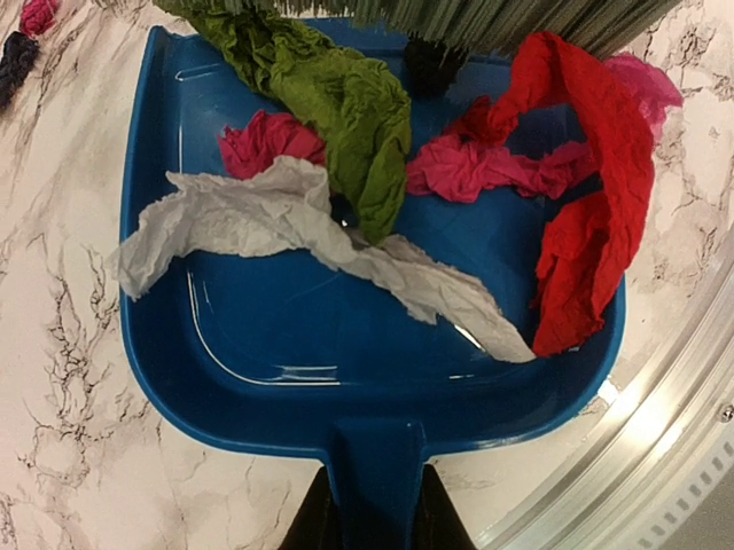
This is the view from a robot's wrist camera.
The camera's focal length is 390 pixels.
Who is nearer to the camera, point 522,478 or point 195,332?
Point 195,332
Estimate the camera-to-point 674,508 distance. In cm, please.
About 15.1 cm
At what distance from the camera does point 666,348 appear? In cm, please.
About 13.8 cm
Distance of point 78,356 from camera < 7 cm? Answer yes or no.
No
